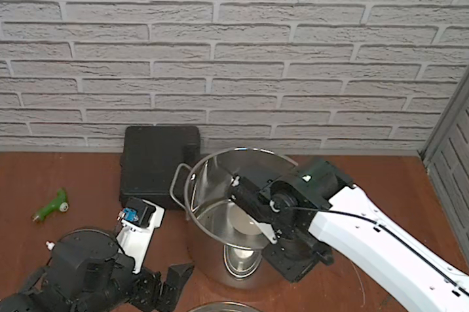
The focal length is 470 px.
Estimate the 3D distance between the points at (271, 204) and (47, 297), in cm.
27.9
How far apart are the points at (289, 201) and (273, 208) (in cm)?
2.6
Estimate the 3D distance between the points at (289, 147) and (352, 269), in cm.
75.7
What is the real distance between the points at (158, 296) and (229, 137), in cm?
69.5
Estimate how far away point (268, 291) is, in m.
0.98
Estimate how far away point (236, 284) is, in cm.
100.3
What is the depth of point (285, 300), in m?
0.97
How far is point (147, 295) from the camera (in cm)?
62.0
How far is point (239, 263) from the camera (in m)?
0.97
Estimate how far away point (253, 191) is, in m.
0.62
